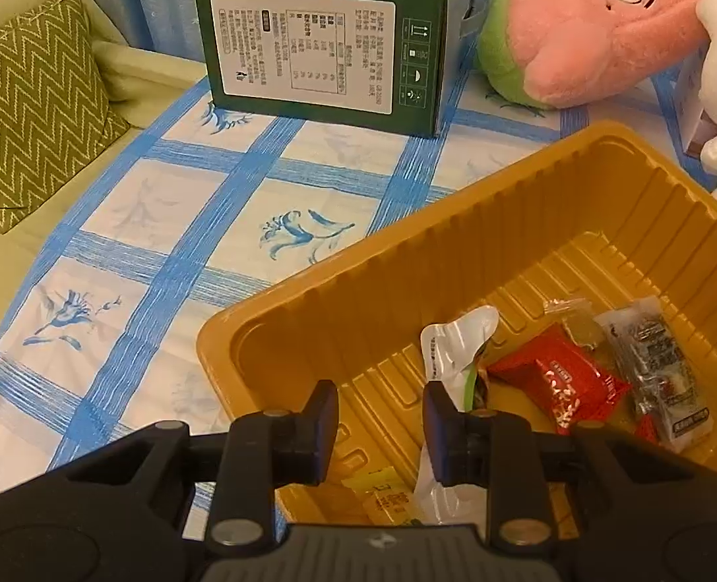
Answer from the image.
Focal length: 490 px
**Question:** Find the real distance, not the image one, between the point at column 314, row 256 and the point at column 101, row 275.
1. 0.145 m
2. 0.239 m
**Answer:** 1

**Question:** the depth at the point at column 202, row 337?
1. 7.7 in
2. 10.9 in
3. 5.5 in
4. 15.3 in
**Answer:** 1

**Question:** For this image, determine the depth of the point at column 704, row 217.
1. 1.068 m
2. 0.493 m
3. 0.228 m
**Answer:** 3

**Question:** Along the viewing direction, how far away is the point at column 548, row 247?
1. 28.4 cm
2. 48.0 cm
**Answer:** 1

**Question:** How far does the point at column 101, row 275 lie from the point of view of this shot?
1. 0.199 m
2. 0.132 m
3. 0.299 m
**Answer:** 3

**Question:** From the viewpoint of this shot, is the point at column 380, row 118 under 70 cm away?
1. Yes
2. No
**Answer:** 1

